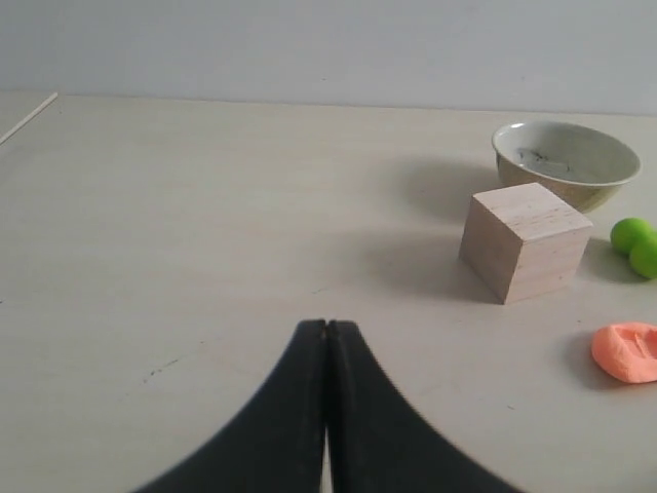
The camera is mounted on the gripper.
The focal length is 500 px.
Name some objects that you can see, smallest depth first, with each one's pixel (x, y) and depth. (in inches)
orange plastic object: [627, 351]; 12.6 in
green plastic object: [643, 258]; 15.5 in
green plastic object: [627, 232]; 16.3 in
white bowl: [585, 166]; 19.8 in

